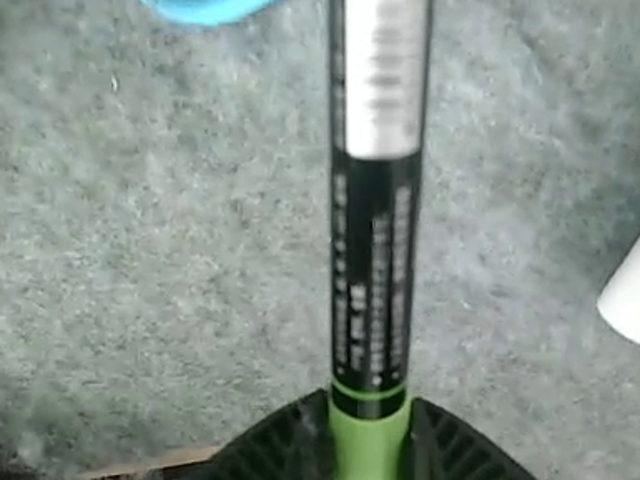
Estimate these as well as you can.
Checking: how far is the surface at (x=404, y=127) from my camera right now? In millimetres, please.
I'd estimate 92 mm.
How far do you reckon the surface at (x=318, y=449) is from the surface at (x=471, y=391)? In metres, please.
Just about 0.105 m.
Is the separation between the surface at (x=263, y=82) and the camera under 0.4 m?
yes
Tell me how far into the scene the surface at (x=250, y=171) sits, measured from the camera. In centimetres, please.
Estimated at 19.1 cm.
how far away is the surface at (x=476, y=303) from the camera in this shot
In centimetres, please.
That's 19.8 cm.
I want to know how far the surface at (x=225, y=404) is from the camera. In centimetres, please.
22.6 cm.
